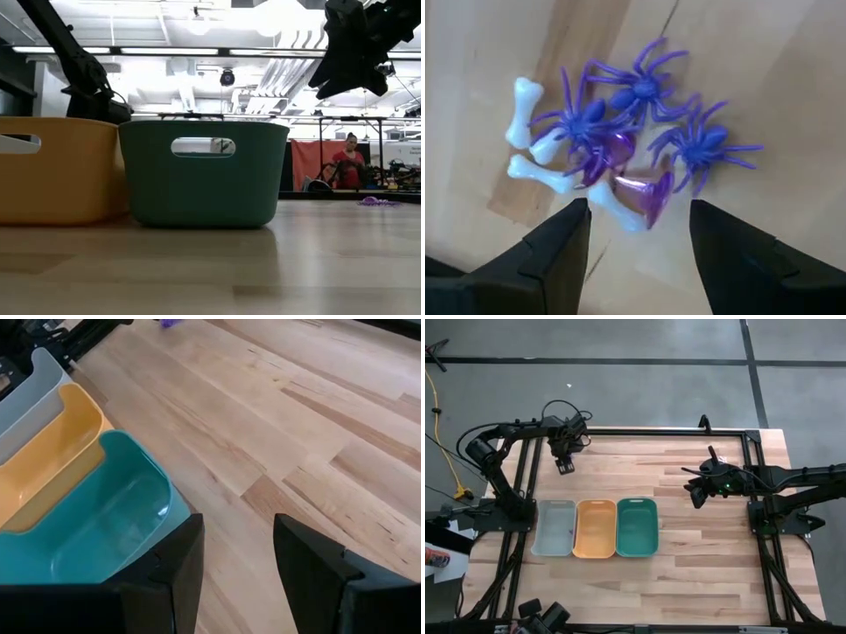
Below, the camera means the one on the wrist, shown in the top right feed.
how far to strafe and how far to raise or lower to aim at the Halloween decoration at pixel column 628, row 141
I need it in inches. 0.2in left; 1.0in up
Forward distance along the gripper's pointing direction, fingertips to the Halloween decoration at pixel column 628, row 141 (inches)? 0.2in
